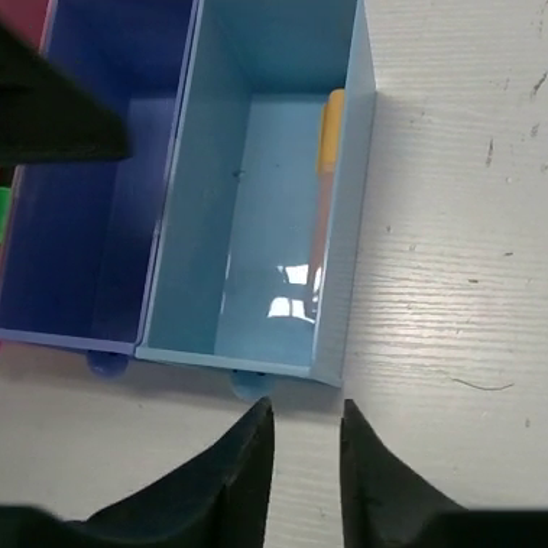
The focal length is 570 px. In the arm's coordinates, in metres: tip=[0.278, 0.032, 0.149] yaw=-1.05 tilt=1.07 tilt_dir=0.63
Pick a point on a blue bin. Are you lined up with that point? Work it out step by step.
Blue bin: at (229, 301)
Spot straight below the gripper: (368, 430)
Error right in the image ≈ -0.074 m
Error up in the image ≈ 0.068 m
Image right, in the arm's axes = (cos(yaw), sin(yaw)) = (cos(-1.05), sin(-1.05)) = (0.498, -0.867)
Image up, in the arm's axes = (-sin(yaw), cos(yaw)) = (0.867, 0.498)
Move = error right × image right + error up × image up = -0.074 × (0.498, -0.867) + 0.068 × (0.867, 0.498) = (0.022, 0.098) m
Target = tip + move = (0.278, 0.032) + (0.022, 0.098) = (0.300, 0.130) m
Distance to move = √(0.022² + 0.098²) = 0.100 m
Lined up (within 0.02 m)? 0.100 ≥ 0.02, so no
